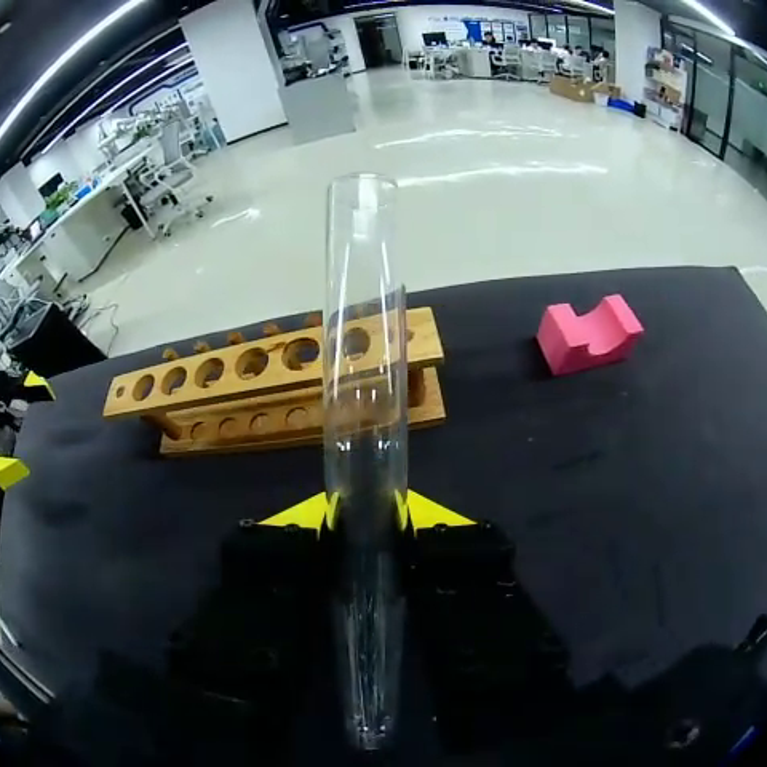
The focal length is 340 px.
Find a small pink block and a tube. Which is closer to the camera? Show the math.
Small pink block: at (577, 342), depth ≈ 20.9 cm
Tube: at (363, 318), depth ≈ 9.8 cm
Depths: 9.8 < 20.9
Closer to the camera: tube
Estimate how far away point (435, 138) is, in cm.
253.9
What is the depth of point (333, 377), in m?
0.099
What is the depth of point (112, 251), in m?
2.598
